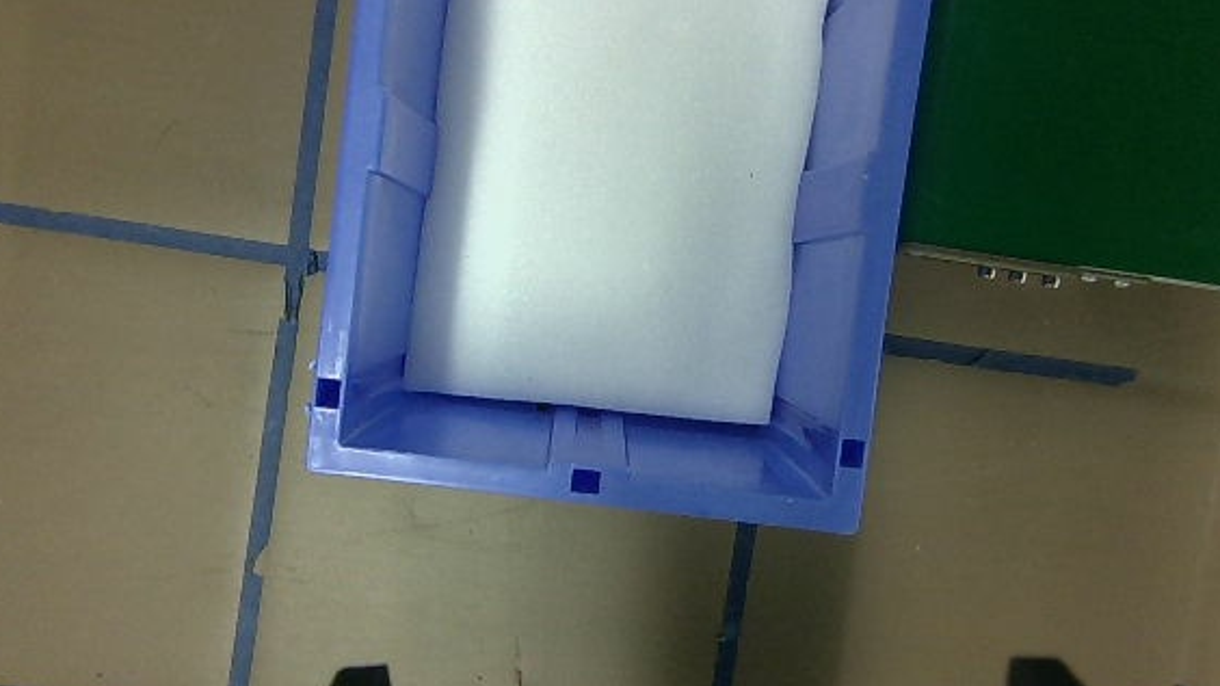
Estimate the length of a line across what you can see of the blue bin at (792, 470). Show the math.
True size ≈ 19.5 cm
Edges: (346, 107), (902, 172)
Size in pixels = √((902 - 346)² + (172 - 107)²) = 560 px
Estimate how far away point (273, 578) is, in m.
0.491
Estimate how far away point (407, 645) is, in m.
0.494
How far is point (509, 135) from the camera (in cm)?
44.7
